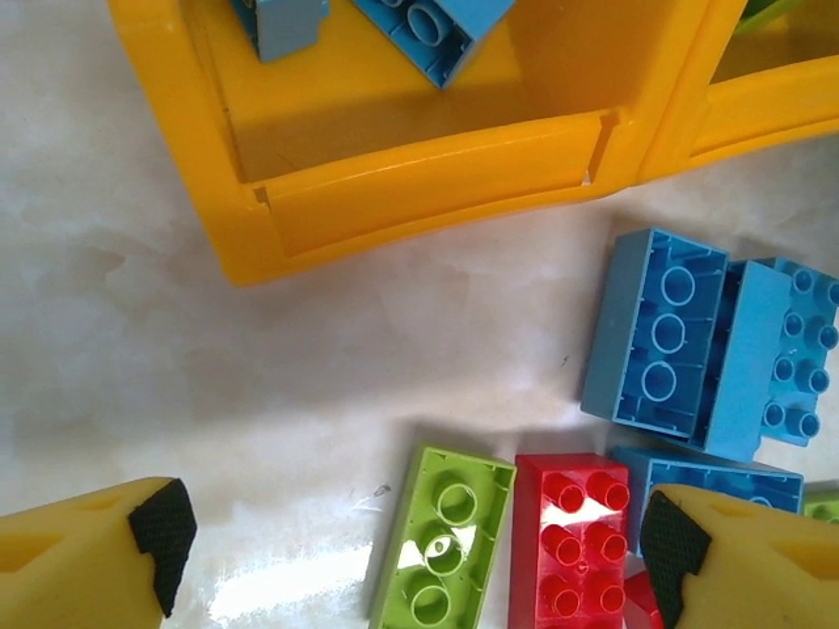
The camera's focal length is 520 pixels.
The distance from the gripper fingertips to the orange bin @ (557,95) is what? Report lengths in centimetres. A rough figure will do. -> 13 cm
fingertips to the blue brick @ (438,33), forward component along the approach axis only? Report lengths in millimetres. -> 102 mm
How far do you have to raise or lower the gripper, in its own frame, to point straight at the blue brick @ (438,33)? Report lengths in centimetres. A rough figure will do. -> 8 cm up
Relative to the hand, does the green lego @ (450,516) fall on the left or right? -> right
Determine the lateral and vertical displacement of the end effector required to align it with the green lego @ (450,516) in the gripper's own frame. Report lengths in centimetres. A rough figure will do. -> 1 cm to the right / 6 cm down
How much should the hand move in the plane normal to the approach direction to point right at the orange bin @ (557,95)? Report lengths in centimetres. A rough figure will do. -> 4 cm to the right / 6 cm up
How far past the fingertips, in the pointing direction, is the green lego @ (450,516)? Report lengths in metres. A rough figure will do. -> 0.05 m
